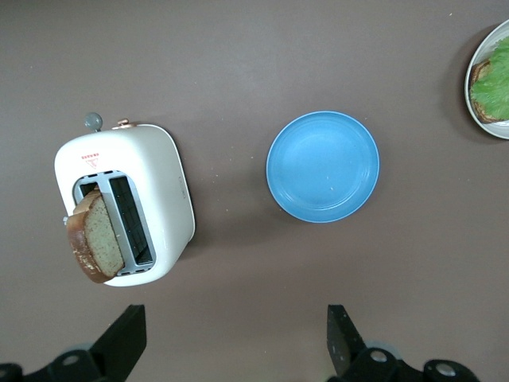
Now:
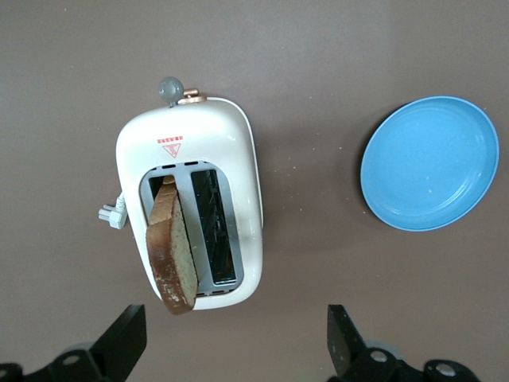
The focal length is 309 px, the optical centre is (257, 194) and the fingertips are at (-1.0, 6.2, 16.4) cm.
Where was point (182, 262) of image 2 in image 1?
[100, 243]
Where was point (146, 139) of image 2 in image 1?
[73, 156]
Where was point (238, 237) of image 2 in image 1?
[148, 225]
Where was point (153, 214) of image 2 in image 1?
[76, 208]
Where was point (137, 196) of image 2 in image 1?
[71, 198]
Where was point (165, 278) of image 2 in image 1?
[80, 250]
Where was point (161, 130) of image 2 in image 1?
[83, 149]
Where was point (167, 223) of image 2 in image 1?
[83, 213]
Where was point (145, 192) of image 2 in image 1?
[78, 195]
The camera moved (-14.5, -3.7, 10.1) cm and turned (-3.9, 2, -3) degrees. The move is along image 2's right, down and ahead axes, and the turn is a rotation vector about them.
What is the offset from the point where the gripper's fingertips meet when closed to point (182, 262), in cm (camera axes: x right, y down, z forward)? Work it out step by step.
Same point in image 1: (100, 243)
Lens distortion: small
Corrected for the turn = (100, 243) rotated by (3.9, -2, 3) degrees = (86, 214)
Shift in x = 86 - 182 = -96 px
Pixels from centre = 86 - 257 = -171 px
Depth = (focal length * move right - pixels from centre * move ahead) / shift = (309 * (-14.5) - (-171) * 10.1) / (-96) = (-4480.5 - (-1727.1)) / (-96) = -2753.4 / (-96) = 28.7 cm
Right of the camera = (x - centre x) * depth / focal length = (182 - 257) * 28.7 / 309 = -7.0 cm
Down from the camera = (y - centre y) * depth / focal length = (262 - 194) * 28.7 / 309 = 6.3 cm
From the fingertips = (right, down, depth) - fingertips = (-7.0, 6.3, 28.7) - (-1.0, 6.2, 16.4) = (-6.0, 0.1, 12.3) cm
Between the fingers? no
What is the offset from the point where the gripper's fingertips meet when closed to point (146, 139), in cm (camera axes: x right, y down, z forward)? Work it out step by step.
Same point in image 1: (73, 156)
Lens distortion: small
Corrected for the turn = (73, 156) rotated by (3.9, -2, 3) degrees = (59, 123)
Shift in x = 59 - 146 = -87 px
Pixels from centre = 59 - 257 = -198 px
Depth = (focal length * move right - pixels from centre * move ahead) / shift = (309 * (-14.5) - (-198) * 10.1) / (-87) = (-4480.5 - (-1999.8)) / (-87) = -2480.7 / (-87) = 28.5 cm
Right of the camera = (x - centre x) * depth / focal length = (146 - 257) * 28.5 / 309 = -10.2 cm
Down from the camera = (y - centre y) * depth / focal length = (139 - 194) * 28.5 / 309 = -5.1 cm
From the fingertips = (right, down, depth) - fingertips = (-10.2, -5.1, 28.5) - (-1.0, 6.2, 16.4) = (-9.2, -11.3, 12.1) cm
Between the fingers? no
